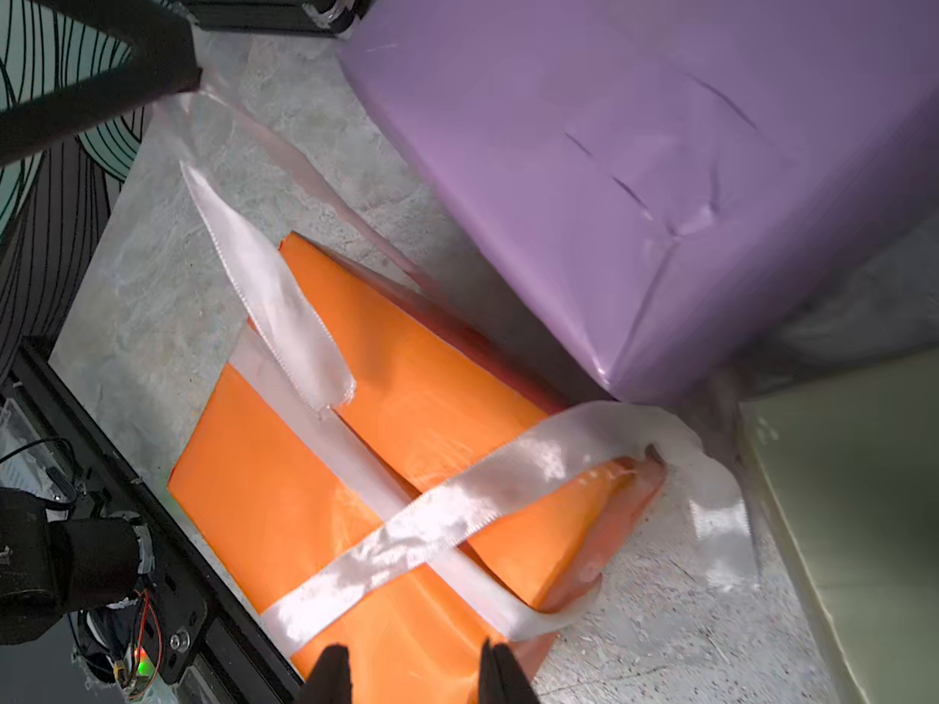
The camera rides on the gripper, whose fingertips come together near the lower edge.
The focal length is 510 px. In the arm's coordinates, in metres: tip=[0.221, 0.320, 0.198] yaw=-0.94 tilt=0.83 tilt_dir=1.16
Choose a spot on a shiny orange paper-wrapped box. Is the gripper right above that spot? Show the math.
Shiny orange paper-wrapped box: at (443, 402)
Where the gripper would land: (531, 601)
Offset right in the picture ≈ -0.027 m
Offset up in the picture ≈ 0.063 m
Picture right, in the arm's axes = (cos(yaw), sin(yaw)) = (cos(-0.94), sin(-0.94)) = (0.590, -0.808)
Picture up, in the arm's axes = (-sin(yaw), cos(yaw)) = (0.808, 0.590)
Move = offset right × picture right + offset up × picture up = -0.027 × (0.590, -0.808) + 0.063 × (0.808, 0.590) = (0.035, 0.059) m
New position = tip + move = (0.221, 0.320) + (0.035, 0.059) = (0.256, 0.379) m
Length of the move = √(0.035² + 0.059²) = 0.069 m
Lined up (within 0.02 m)? 0.069 ≥ 0.02, so no
